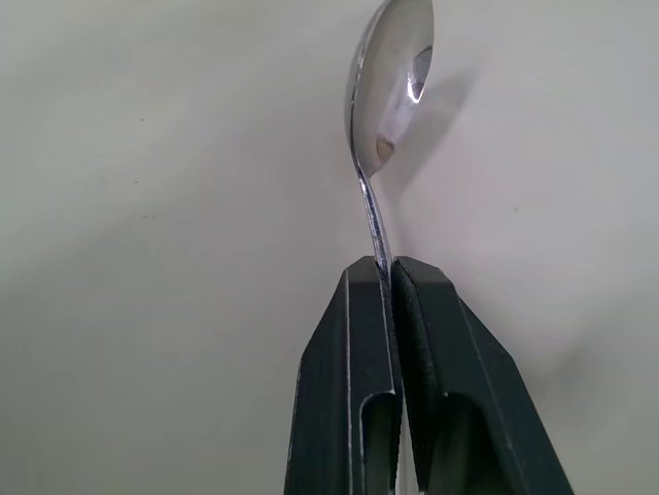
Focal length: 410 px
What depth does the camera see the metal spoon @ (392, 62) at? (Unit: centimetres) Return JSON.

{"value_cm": 10.2}

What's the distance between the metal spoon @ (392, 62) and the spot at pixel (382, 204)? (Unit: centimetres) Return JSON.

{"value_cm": 3.6}

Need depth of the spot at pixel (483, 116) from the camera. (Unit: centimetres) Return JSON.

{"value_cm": 12.2}

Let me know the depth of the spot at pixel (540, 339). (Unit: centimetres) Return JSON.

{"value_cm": 9.5}

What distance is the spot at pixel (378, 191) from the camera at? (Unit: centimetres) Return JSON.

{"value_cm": 11.0}

